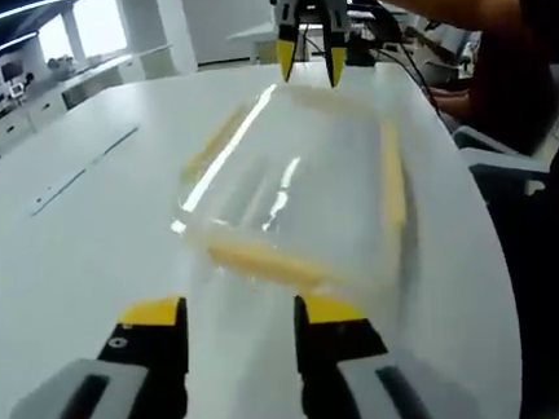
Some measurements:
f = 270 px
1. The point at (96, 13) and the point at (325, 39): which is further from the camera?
the point at (96, 13)
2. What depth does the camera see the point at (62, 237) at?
approx. 9.9 in
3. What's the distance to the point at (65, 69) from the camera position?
approx. 124.2 in
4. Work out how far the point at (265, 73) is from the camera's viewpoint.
approx. 26.6 in
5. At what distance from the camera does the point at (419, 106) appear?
approx. 16.4 in
